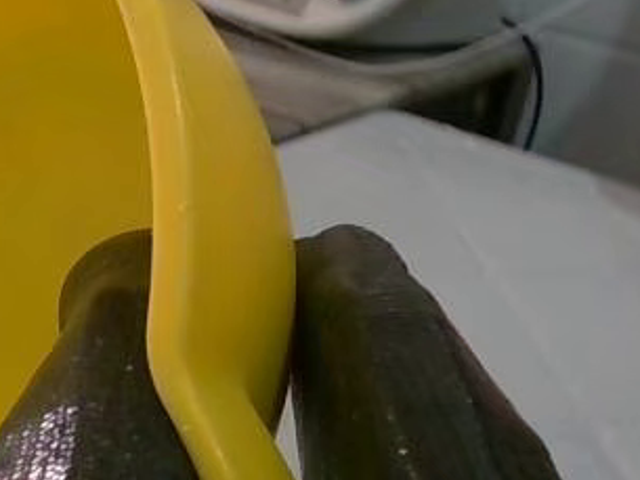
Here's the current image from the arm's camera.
**Question:** In terms of distance to the camera, which is greater: the spot at pixel (x=622, y=409) or the spot at pixel (x=269, y=22)?
A) the spot at pixel (x=269, y=22)
B) the spot at pixel (x=622, y=409)
**Answer:** A) the spot at pixel (x=269, y=22)

**Question:** The spot at pixel (x=571, y=357) is how far from the camera?
A) 158.1 centimeters
B) 75.6 centimeters
C) 36.2 centimeters
D) 330.6 centimeters
**Answer:** C) 36.2 centimeters

**Question:** Give me the depth of the spot at pixel (x=450, y=189).
A) 95.2 centimeters
B) 175.5 centimeters
C) 51.7 centimeters
**Answer:** C) 51.7 centimeters

**Question:** I want to know how far the spot at pixel (x=536, y=225) is from the camera.
A) 28.8 centimeters
B) 48.8 centimeters
**Answer:** B) 48.8 centimeters

**Question:** Report the depth value at the spot at pixel (x=594, y=82).
A) 26.2 centimeters
B) 94.6 centimeters
C) 61.7 centimeters
D) 40.2 centimeters
**Answer:** B) 94.6 centimeters

